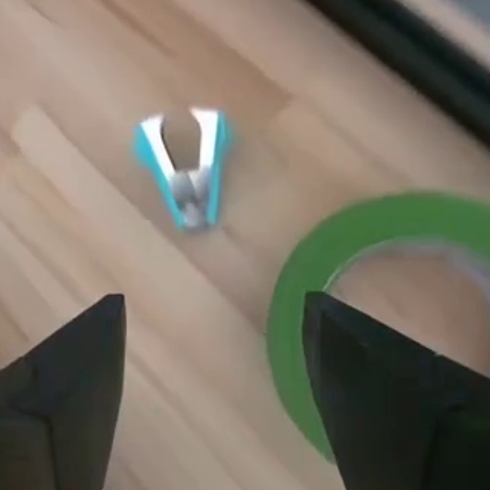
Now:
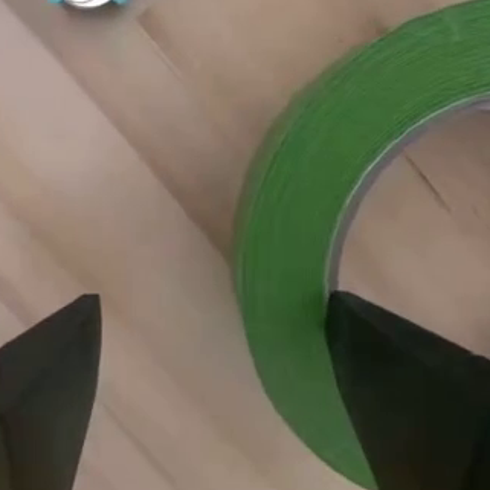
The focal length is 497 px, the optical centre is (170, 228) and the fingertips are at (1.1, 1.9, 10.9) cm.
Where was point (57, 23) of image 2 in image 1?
[181, 236]
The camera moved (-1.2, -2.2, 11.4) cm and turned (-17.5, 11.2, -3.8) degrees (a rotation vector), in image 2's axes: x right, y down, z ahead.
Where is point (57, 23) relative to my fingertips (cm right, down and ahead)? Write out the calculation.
In image 1: (181, 236)
Lens distortion: small
With the camera's turn undone = (181, 236) rotated by (17.5, -11.2, 3.8) degrees = (85, 76)
Shift in y = 76 - 23 = 53 px
Pixels from centre = 76 - 228 = -152 px
Depth = (focal length × move down - pixels from centre × move ahead) / shift = (497 × (-2.2) - (-152) × 11.4) / 53 = (-1093.4 - (-1732.8)) / 53 = 639.4 / 53 = 12.1 cm
Right of the camera = (x - centre x) × depth / focal length = (57 - 170) × 12.1 / 497 = -2.8 cm
Down from the camera = (y - centre y) × depth / focal length = (23 - 228) × 12.1 / 497 = -5.0 cm
From the fingertips = (right, down, depth) - fingertips = (-2.8, -5.0, 12.1) - (1.1, 1.9, 10.9) = (-3.9, -6.9, 1.2) cm
Between the fingers? no
